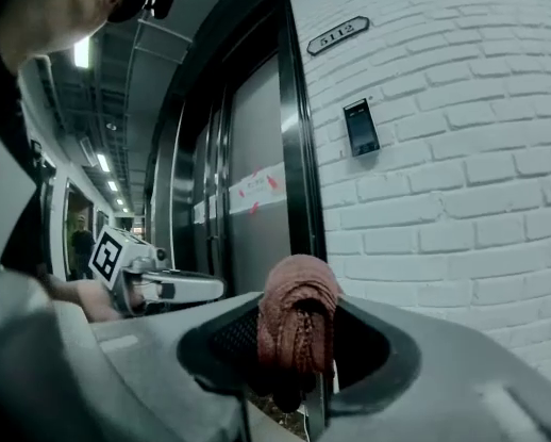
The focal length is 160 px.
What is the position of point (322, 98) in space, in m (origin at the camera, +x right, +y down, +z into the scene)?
(0.143, -0.399, 0.426)

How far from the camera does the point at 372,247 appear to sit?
1.117 feet

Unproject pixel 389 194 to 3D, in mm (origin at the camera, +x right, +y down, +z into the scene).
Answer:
(260, -60, 308)

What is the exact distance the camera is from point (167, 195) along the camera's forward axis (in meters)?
1.95

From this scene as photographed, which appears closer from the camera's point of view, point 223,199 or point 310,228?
point 310,228

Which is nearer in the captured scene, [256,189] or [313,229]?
[313,229]

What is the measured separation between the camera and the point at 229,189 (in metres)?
1.22

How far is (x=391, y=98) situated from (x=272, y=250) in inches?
31.61

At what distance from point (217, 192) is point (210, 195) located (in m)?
0.19

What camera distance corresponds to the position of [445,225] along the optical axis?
0.731 feet

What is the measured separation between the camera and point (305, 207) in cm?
43.4

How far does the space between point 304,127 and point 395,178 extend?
308 mm

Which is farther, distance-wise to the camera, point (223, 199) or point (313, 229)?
point (223, 199)

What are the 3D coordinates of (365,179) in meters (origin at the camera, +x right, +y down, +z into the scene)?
(0.220, -0.102, 0.349)

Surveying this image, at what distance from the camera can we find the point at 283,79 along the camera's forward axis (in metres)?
0.50

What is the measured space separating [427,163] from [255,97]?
1.22 m

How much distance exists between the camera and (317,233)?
1.402 ft

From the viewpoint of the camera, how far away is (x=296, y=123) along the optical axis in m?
0.45

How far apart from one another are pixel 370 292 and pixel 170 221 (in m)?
2.17

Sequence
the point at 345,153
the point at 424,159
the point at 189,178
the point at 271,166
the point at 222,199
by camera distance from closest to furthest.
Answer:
the point at 424,159 → the point at 345,153 → the point at 271,166 → the point at 222,199 → the point at 189,178

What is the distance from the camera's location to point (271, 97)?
2.886 ft

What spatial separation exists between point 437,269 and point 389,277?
0.360 ft

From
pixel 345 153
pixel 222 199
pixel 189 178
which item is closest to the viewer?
pixel 345 153
